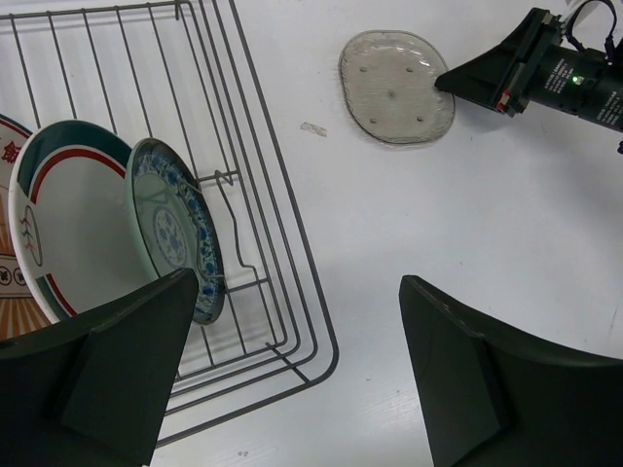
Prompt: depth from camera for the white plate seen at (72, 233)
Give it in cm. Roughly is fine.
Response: 24 centimetres

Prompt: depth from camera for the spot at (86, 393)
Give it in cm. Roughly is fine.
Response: 8 centimetres

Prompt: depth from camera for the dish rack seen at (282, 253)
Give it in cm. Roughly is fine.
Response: 40 centimetres

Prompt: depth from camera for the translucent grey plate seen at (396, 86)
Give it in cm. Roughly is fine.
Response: 46 centimetres

